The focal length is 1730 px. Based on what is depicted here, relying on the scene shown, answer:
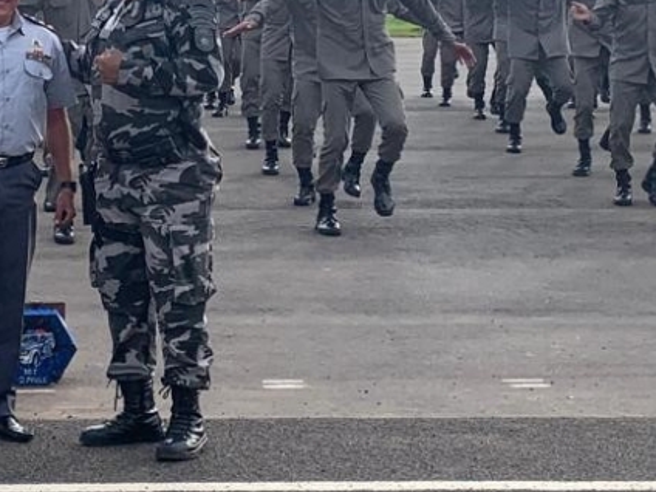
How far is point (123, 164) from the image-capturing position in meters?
7.01

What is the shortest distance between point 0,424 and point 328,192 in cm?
584

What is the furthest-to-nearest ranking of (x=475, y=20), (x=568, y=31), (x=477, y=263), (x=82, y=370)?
(x=475, y=20)
(x=568, y=31)
(x=477, y=263)
(x=82, y=370)

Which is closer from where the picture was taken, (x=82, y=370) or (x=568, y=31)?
(x=82, y=370)

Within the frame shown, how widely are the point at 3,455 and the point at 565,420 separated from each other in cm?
244

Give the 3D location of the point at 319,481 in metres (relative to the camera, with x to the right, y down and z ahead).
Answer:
(-0.03, 0.88, 6.54)

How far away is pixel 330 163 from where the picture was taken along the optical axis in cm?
1261

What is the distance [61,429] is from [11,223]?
90cm

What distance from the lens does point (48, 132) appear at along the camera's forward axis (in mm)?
7424

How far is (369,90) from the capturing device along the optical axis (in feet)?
42.6

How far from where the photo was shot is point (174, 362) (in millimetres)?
6990

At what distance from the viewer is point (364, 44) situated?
12.8 m

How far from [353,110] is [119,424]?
20.6 feet

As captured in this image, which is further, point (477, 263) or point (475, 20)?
point (475, 20)

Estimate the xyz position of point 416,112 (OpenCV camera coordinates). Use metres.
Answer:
(1.12, -1.69, 22.04)

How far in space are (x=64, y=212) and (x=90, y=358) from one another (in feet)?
4.81

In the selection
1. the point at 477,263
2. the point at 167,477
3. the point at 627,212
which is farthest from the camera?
the point at 627,212

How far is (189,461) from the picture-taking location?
6.82m

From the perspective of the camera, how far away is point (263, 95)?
642 inches

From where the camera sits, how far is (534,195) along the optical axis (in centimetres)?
1484

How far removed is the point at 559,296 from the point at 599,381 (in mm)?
2260

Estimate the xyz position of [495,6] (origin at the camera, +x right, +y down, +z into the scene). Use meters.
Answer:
(1.85, -2.65, 19.32)

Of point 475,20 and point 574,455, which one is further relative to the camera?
point 475,20
